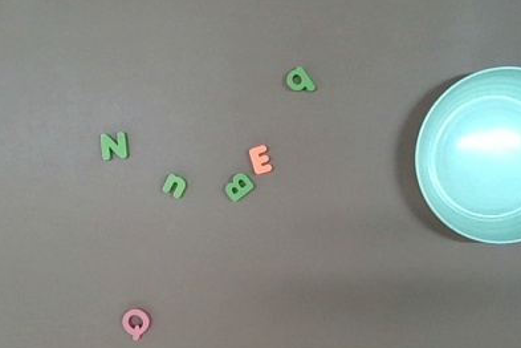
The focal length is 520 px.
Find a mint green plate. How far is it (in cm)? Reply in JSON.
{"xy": [505, 148], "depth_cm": 59.6}
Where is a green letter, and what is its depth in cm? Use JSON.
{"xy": [110, 146], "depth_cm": 61.5}
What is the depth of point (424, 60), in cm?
59.6
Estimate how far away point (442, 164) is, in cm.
60.0
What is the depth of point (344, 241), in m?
0.617
